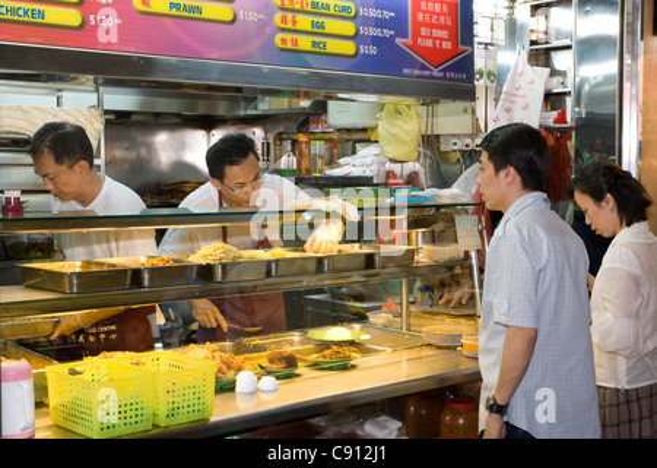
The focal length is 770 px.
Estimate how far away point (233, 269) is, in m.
3.000
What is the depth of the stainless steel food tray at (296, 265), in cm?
318.4
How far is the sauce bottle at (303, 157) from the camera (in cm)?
693.0
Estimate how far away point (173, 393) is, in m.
2.535
